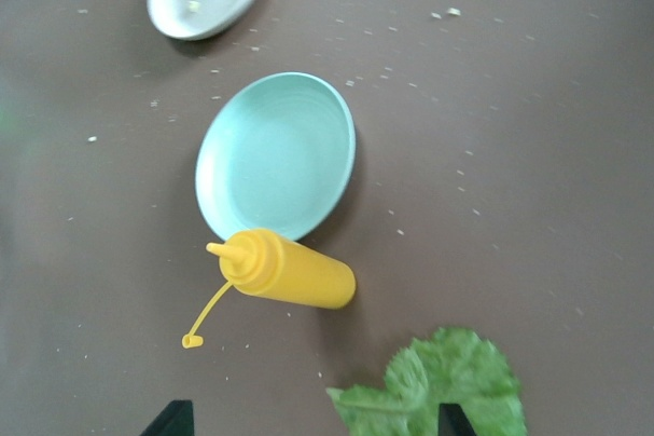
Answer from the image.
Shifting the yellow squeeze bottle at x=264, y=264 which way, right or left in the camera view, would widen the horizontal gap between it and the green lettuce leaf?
Left.

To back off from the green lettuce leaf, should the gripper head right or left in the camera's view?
Left.

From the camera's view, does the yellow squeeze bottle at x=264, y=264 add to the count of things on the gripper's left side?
Yes.

